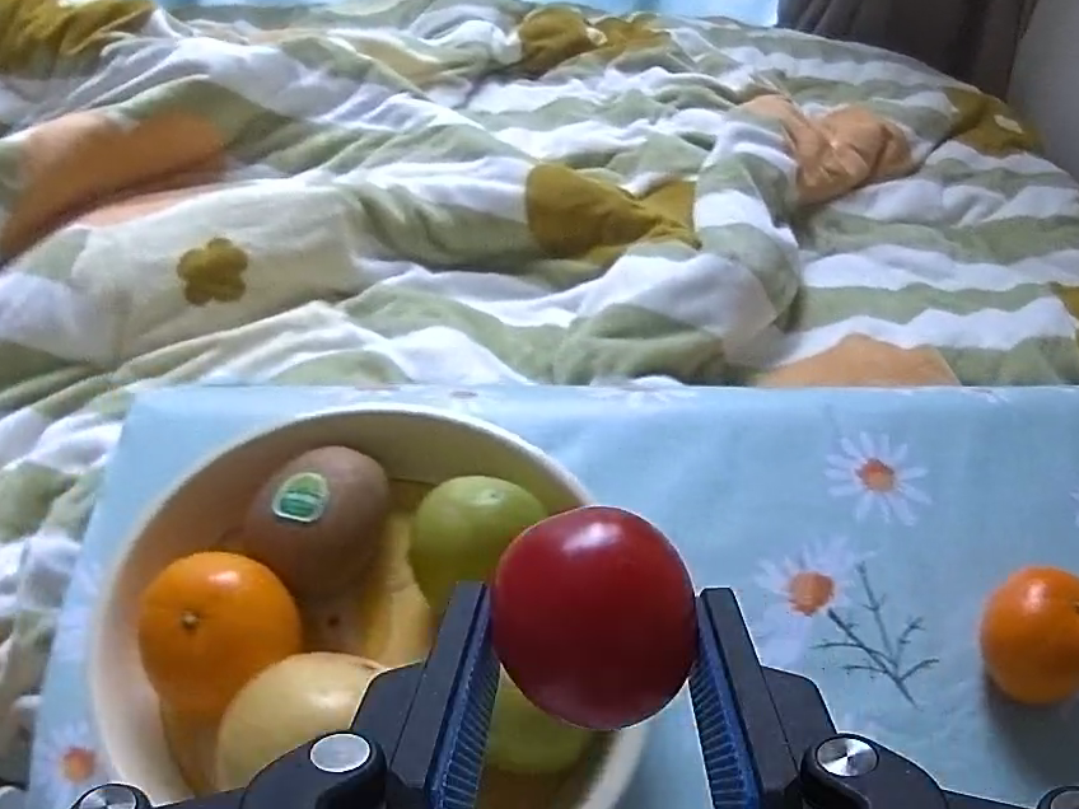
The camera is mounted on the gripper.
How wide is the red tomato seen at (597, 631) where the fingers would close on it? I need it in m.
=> 0.029
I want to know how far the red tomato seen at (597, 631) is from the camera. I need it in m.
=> 0.103
